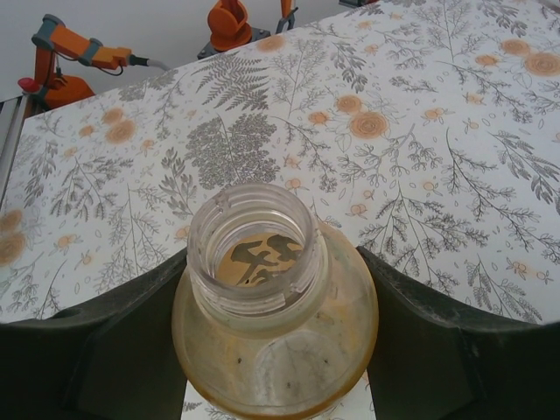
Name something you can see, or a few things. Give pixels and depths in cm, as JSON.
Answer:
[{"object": "bottle", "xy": [276, 350], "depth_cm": 9.1}]

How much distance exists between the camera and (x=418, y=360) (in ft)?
0.251

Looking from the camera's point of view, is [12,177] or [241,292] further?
[12,177]

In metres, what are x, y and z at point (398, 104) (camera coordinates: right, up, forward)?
(0.128, 0.114, 0.375)

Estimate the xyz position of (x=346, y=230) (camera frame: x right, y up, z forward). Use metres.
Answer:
(0.057, -0.019, 0.302)

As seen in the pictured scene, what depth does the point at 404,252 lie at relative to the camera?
28.1 centimetres

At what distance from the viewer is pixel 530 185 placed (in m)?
0.294

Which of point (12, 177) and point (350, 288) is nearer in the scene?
point (350, 288)

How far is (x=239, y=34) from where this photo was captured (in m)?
0.553

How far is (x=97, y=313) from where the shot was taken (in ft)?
0.243

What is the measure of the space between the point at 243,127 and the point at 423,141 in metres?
0.196

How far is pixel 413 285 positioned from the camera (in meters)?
0.098

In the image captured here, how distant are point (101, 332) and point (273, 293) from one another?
3.6cm

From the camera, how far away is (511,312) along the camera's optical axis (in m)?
0.242

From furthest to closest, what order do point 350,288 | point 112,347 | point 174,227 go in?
point 174,227, point 350,288, point 112,347

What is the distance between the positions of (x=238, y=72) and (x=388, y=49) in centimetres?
19.7

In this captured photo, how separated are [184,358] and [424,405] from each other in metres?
0.064

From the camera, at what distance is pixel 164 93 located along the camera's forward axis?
1.538 feet
